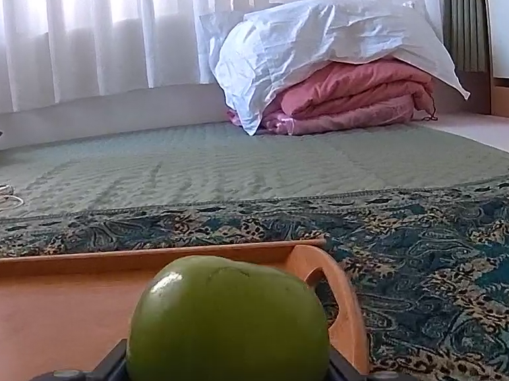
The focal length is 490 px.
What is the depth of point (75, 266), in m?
0.46
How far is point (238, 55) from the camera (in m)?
1.45
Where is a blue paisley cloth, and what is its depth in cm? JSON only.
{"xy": [506, 279], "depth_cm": 37.0}
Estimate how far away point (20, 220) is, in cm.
68.6
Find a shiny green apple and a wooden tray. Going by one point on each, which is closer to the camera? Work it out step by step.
Shiny green apple: at (227, 342), depth ≈ 10.3 cm
Wooden tray: at (8, 322), depth ≈ 37.1 cm
Compare the depths: 10.3 < 37.1
Closer: shiny green apple
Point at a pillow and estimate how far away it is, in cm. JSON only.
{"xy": [275, 48], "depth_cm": 135.3}
